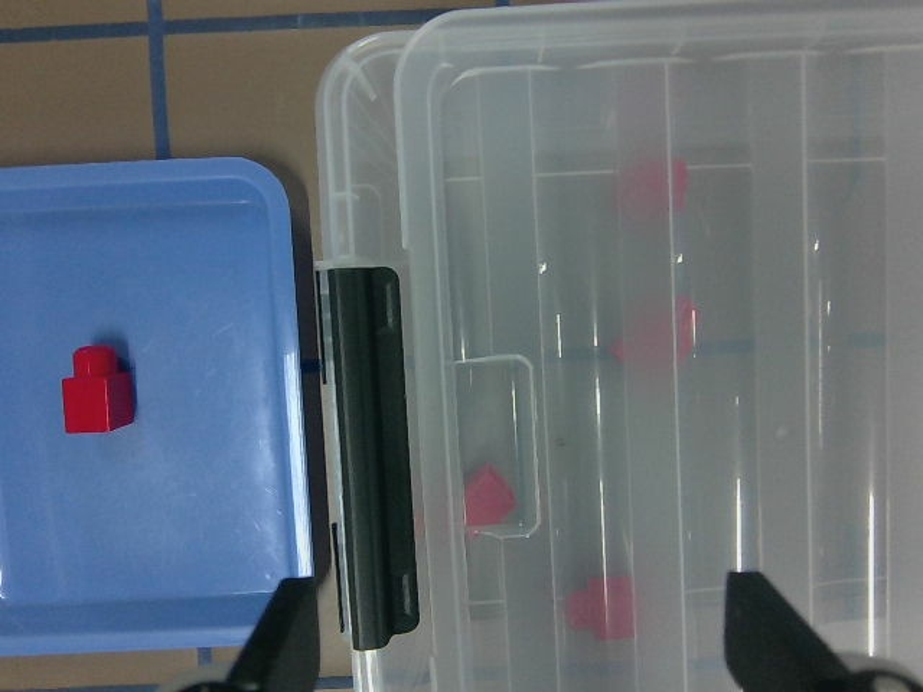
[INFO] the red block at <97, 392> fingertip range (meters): 0.383
